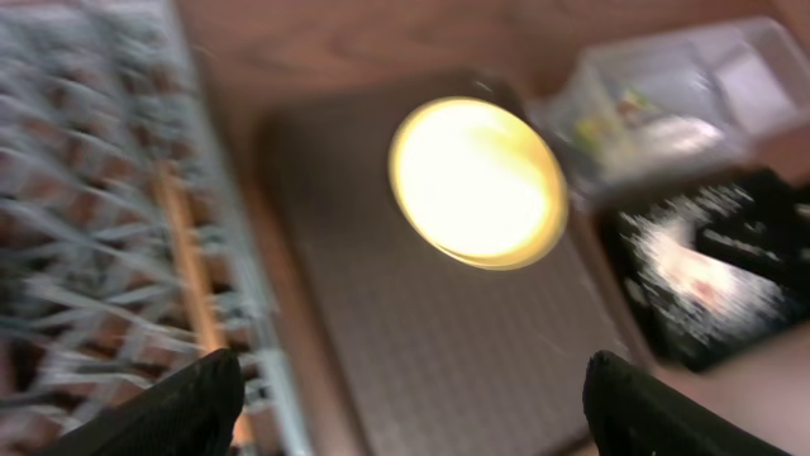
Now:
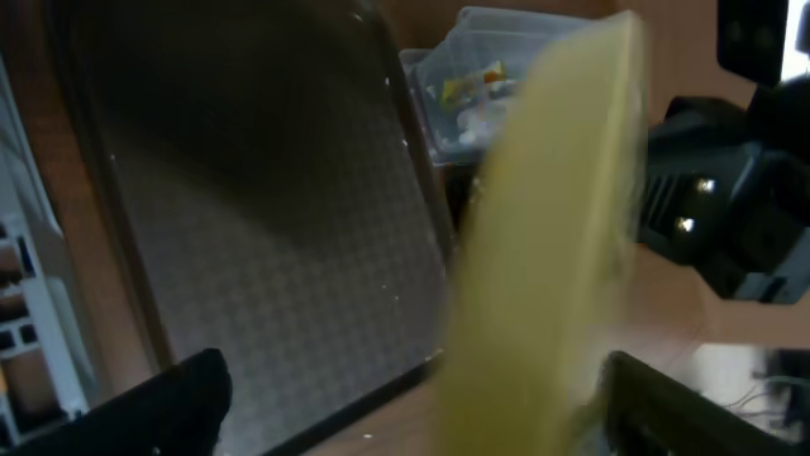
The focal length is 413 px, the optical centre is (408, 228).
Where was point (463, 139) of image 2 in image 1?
[605, 175]
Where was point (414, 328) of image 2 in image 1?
[583, 380]
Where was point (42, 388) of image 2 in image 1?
[274, 441]
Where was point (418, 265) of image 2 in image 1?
[577, 312]
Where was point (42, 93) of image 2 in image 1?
[254, 206]
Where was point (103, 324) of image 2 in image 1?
[308, 387]
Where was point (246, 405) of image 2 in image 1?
out of view
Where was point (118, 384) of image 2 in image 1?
[323, 439]
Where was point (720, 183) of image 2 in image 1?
moved
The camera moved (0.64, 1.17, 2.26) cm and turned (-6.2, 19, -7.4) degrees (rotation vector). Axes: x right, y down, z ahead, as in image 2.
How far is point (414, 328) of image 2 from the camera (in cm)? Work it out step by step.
Same point in image 1: (583, 380)
Lens distortion: small
Corrected for the turn = (583, 380) rotated by (6.2, -19, 7.4) degrees = (418, 333)
Shift in y = 333 - 328 = 5 px, too small to triangulate
Depth by eye ~ 42.6 cm
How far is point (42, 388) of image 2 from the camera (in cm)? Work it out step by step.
Same point in image 1: (274, 441)
Lens distortion: small
Corrected for the turn = (274, 441) rotated by (6.2, -19, 7.4) degrees = (80, 391)
Shift in x = 80 - 42 = 38 px
Pixels from centre = 80 - 408 = -328 px
Depth = (focal length * move right - pixels from centre * move ahead) / shift = (413 * 0.64 - (-328) * 2.26) / 38 = (264.32 - (-741.28)) / 38 = 1005.6 / 38 = 26.5 cm
